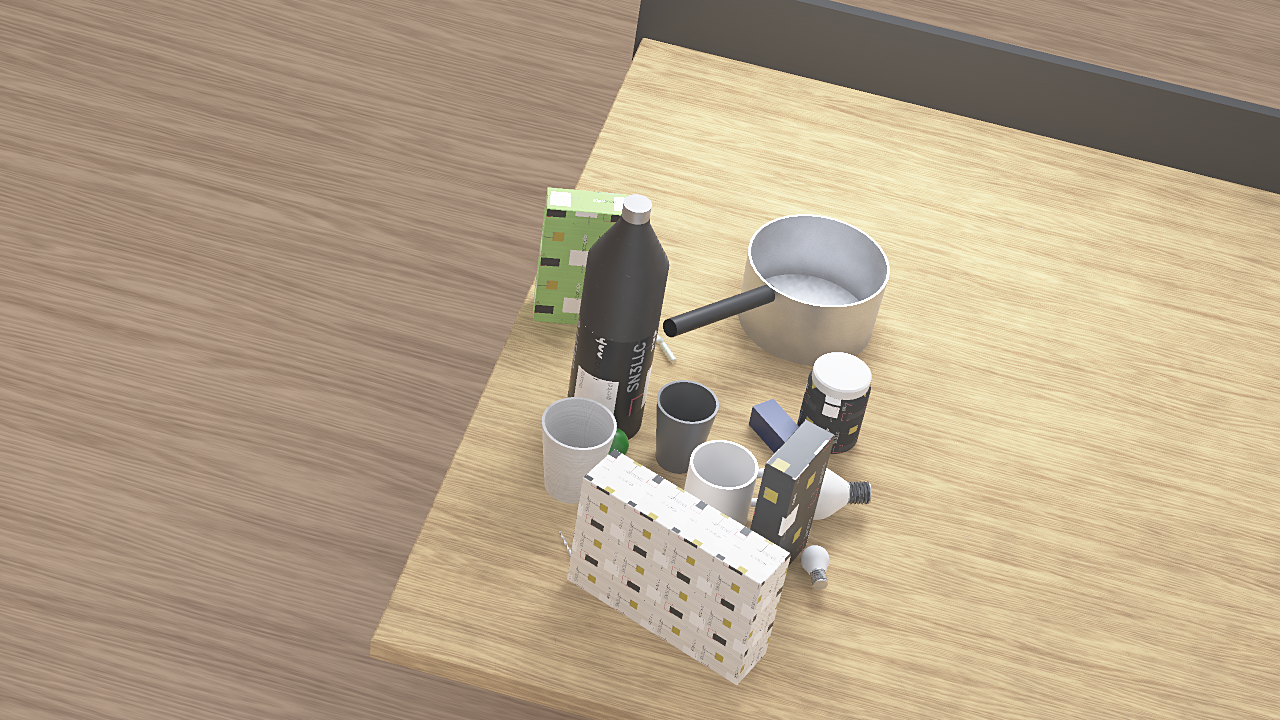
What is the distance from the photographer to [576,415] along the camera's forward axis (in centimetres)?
235.0

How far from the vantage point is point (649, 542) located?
7.082ft

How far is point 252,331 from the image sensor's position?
3.774 m

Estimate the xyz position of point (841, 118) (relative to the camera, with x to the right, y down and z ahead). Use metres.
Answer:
(0.275, -0.329, 2.949)

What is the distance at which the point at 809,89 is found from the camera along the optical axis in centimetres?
299.0

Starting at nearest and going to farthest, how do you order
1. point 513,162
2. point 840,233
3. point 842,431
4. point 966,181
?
point 842,431
point 840,233
point 966,181
point 513,162

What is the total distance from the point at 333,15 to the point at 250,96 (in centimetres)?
33.8

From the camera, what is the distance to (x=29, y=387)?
141.96 inches

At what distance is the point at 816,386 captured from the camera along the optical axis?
2.409 m

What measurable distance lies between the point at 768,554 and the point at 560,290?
0.538 m

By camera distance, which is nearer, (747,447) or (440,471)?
(747,447)

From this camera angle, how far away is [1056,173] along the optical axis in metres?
2.918

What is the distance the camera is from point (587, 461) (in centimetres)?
229.8

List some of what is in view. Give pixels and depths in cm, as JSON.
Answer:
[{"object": "bulb", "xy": [816, 565], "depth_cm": 229.8}, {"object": "box", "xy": [792, 488], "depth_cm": 219.0}]

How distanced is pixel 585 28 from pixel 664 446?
2355 mm

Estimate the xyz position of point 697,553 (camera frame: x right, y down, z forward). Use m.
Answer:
(0.056, 0.190, 2.124)

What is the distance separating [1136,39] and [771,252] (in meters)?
2.461
